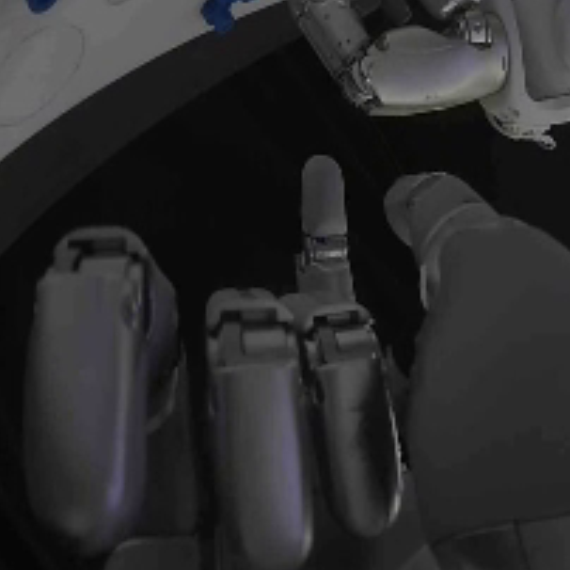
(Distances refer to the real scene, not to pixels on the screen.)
Input: Compute the norm of the vector from the spot at <122, 77> to the spot at <134, 29>. No need to be exact.
Output: 0.06 metres.
Input: So which is further, the spot at <134, 29> or the spot at <131, 100>?
Output: The spot at <131, 100>.
Input: From the camera's viewpoint, is the spot at <122, 77> closer in than the spot at <145, 97>?
Output: Yes.
Input: What's the as-the-crow-flies distance from the spot at <131, 100> to the spot at <145, 97>? No need to be exact.
Output: 0.02 metres.
